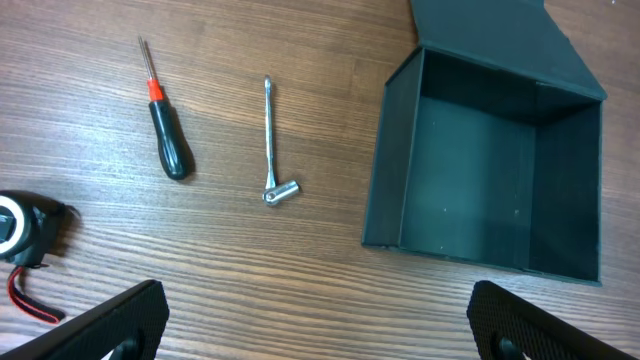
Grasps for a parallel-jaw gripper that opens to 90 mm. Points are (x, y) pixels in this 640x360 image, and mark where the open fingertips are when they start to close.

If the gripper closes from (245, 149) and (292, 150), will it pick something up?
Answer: Yes

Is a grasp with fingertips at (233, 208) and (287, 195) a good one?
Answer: No

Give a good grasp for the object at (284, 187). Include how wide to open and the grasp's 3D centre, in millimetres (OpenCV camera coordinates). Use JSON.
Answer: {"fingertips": [[254, 140], [283, 141]], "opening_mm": 29, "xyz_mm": [-51, -40, 324]}

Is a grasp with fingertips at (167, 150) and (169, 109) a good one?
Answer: No

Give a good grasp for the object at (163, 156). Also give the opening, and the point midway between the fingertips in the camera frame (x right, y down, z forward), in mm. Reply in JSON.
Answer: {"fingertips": [[146, 134], [190, 124]], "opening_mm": 40, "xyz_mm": [-144, -49, 306]}

